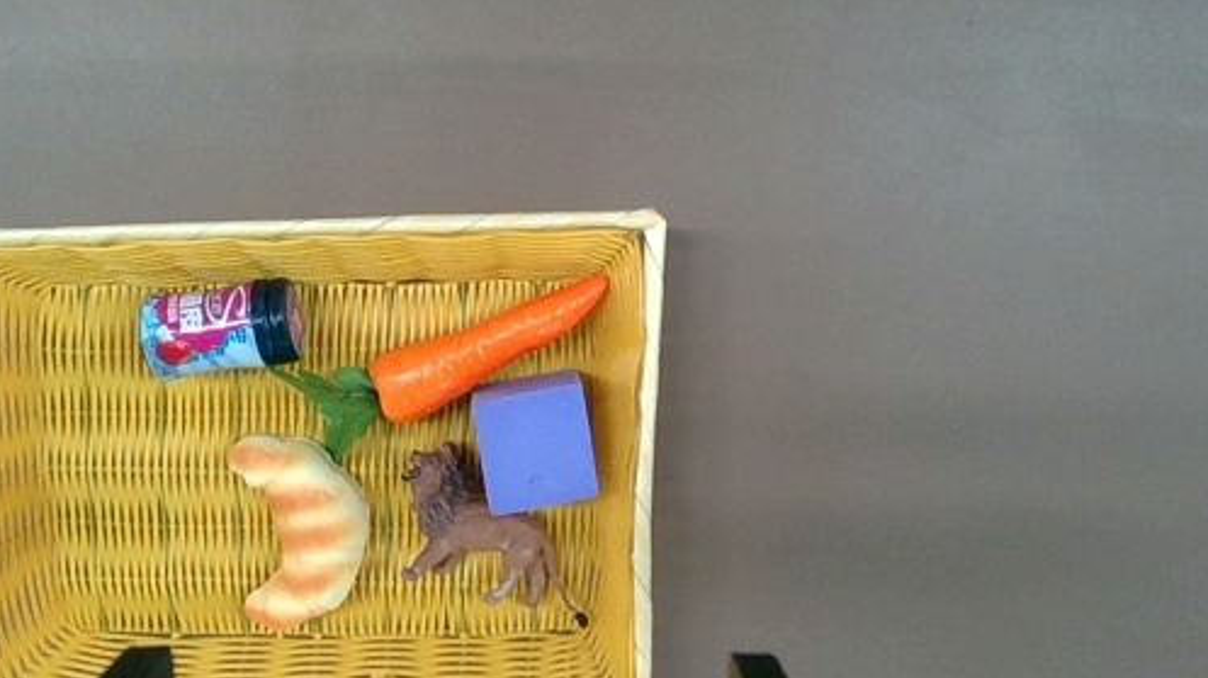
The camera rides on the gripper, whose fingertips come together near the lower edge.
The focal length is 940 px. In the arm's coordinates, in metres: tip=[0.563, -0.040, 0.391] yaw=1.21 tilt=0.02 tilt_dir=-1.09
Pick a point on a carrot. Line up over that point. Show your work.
Carrot: at (416, 377)
Going straight down, the gripper lands at: (506, 358)
Offset right in the image: about -0.048 m
Offset up in the image: about -0.009 m
Image right, in the arm's axes = (cos(yaw), sin(yaw)) = (cos(1.21), sin(1.21)) = (0.353, 0.936)
Image up, in the arm's axes = (-sin(yaw), cos(yaw)) = (-0.936, 0.353)
Move = offset right * image right + offset up * image up = -0.048 * (0.353, 0.936) + (-0.009) * (-0.936, 0.353) = (-0.009, -0.048) m
Target = tip + move = (0.563, -0.040) + (-0.009, -0.048) = (0.554, -0.088) m
Length of the move = sqrt((-0.009)^2 + (-0.048)^2) = 0.049 m
Lined up before moving (within 0.02 m)? 0.049 >= 0.02, so no
